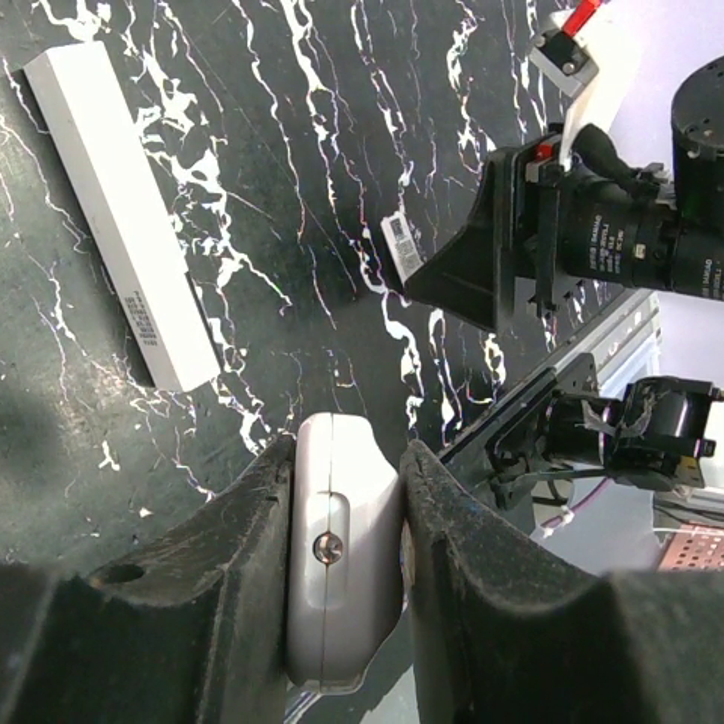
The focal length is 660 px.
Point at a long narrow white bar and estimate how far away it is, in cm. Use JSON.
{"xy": [71, 76], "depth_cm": 25.7}
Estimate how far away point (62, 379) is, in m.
0.29
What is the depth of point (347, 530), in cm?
11.0
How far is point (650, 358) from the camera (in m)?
0.80
